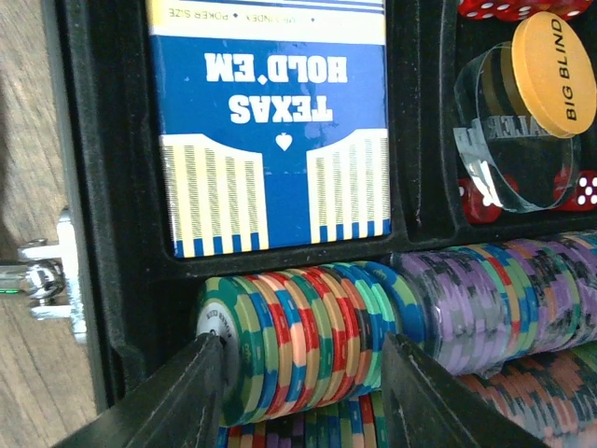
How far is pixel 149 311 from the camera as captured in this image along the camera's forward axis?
0.310 feet

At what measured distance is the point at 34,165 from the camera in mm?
106

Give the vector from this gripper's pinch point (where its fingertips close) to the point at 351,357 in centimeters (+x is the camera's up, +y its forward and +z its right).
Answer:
(-0.1, 0.1, 1.3)

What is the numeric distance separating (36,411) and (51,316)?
1.96 inches

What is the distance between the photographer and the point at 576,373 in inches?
5.09

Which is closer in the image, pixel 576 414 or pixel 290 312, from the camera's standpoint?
pixel 290 312

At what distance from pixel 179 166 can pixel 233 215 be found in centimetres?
1.9

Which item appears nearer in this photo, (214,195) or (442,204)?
(214,195)

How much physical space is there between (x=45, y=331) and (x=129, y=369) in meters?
0.045

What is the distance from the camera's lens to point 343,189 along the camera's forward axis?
10.9 cm

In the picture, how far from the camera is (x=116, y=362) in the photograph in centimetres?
8.7

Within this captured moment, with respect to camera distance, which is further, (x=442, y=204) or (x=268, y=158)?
(x=442, y=204)

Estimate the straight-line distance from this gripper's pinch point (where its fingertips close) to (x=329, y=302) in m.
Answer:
0.015

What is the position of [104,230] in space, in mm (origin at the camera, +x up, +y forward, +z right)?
(-1, 78, -41)

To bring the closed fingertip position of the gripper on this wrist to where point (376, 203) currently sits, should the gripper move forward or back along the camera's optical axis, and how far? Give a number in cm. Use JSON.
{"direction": "forward", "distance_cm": 1.7}

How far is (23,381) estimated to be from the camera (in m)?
0.112

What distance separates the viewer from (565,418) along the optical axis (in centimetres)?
12.1

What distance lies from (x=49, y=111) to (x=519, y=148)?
0.497 feet

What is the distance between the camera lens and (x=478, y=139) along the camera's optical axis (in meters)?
0.120

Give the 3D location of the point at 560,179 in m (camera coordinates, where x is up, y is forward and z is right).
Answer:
(0.017, 0.134, 0.098)

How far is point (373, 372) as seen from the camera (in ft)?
0.331

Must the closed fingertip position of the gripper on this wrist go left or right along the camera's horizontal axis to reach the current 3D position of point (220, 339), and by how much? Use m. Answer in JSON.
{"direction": "left", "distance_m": 0.021}

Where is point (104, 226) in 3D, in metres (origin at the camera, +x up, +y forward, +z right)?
(-0.001, 0.078, -0.042)

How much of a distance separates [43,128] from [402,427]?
0.408ft
